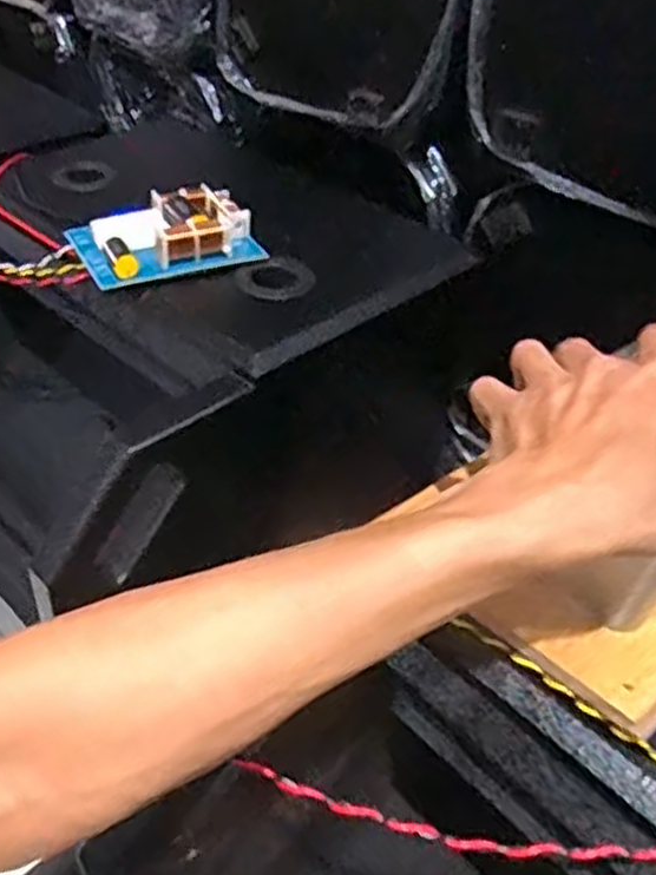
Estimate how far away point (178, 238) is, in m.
0.720
